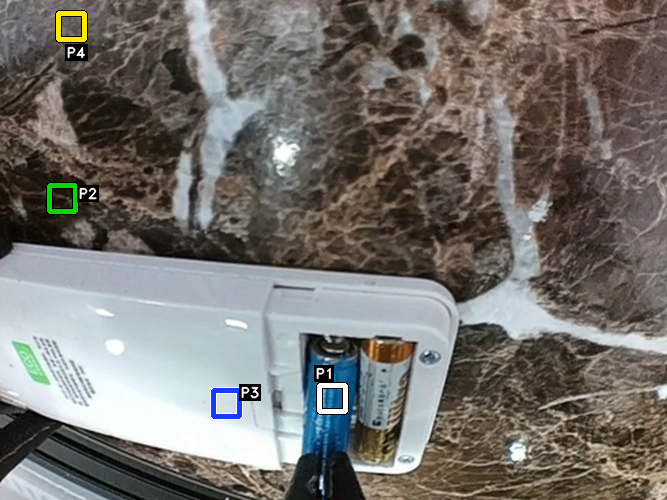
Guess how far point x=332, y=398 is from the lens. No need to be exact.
9 cm
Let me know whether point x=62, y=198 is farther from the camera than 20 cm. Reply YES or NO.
NO
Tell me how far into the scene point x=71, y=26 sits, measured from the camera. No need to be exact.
7 cm
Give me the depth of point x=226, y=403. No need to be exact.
9 cm
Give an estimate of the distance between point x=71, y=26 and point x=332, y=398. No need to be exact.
9 cm
